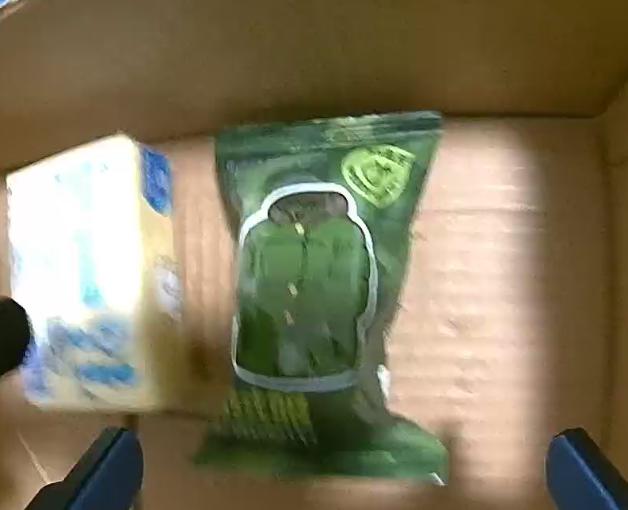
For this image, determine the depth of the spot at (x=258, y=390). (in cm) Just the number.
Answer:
13.7
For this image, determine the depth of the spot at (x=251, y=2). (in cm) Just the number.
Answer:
10.5
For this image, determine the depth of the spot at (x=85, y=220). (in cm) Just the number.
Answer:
14.8
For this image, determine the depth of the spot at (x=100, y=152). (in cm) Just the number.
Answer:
14.8
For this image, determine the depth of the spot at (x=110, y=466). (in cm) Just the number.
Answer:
8.7
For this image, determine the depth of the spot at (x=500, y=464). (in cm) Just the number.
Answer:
15.9
